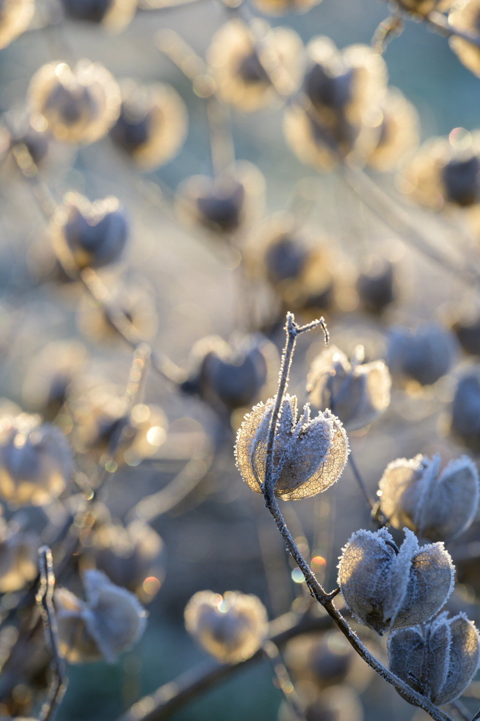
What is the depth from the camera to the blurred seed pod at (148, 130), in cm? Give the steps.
Opposite edges: (149, 83), (149, 171)
Physical span across the line of sight ≈ 3.7 cm
Span in pixels = 171 - 83 = 88 px
Focal length ≈ 2570 px
Distance from the camera = focal length × physical span / span in pixels = 2570 × 3.7 / 88 = 108.1 cm
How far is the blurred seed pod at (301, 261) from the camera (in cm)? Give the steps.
Opposite edges: (263, 222), (354, 309)
Physical span across the line of sight ≈ 4.7 cm
Span in pixels = √((354 - 263)² + (309 - 222)²) = 126 px
Distance from the camera = focal length × physical span / span in pixels = 2570 × 4.7 / 126 = 95.9 cm
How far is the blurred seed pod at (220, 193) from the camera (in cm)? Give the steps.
Opposite edges: (176, 197), (264, 197)
Physical span across the line of sight ≈ 3.6 cm
Span in pixels = 264 - 176 = 88 px
Distance from the camera = focal length × physical span / span in pixels = 2570 × 3.6 / 88 = 105.1 cm
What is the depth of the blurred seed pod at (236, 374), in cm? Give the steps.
Opposite edges: (181, 384), (277, 383)
Physical span across the line of sight ≈ 3.2 cm
Span in pixels = √((277 - 181)² + (384 - 383)²) = 96 px
Distance from the camera = focal length × physical span / span in pixels = 2570 × 3.2 / 96 = 85.7 cm
